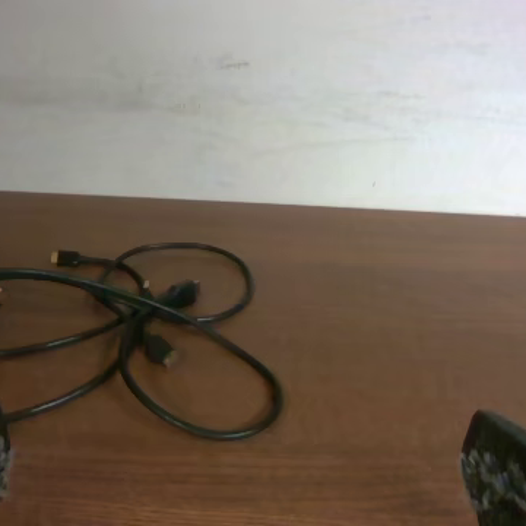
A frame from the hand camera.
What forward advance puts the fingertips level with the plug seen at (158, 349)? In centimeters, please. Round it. Approx. 23 centimetres
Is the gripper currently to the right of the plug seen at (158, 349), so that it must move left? Yes
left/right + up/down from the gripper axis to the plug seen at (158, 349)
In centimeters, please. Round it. Left 7 centimetres, down 15 centimetres
